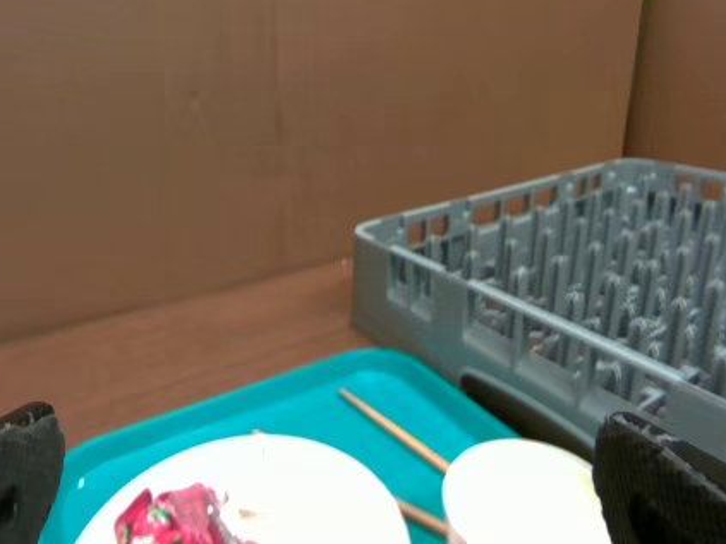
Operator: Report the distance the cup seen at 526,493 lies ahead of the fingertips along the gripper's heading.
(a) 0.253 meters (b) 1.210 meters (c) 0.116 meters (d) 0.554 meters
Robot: c
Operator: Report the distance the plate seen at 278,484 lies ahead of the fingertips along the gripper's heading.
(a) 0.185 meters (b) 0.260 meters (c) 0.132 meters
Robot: a
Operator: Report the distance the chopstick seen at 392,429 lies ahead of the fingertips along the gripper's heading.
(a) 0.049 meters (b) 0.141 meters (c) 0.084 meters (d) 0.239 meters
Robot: d
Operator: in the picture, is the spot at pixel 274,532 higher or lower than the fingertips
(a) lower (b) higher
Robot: a
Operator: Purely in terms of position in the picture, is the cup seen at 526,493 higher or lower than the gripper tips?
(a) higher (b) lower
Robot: b
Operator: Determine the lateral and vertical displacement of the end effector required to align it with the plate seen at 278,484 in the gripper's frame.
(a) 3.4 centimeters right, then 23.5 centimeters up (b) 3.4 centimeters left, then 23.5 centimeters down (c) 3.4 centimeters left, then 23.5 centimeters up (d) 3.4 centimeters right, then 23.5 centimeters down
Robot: b
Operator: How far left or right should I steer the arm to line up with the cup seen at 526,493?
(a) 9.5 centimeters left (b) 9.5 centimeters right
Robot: b
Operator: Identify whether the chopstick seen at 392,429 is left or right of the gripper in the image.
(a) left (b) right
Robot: b
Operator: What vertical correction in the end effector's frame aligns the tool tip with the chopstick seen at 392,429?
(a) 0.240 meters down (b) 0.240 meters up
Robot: a
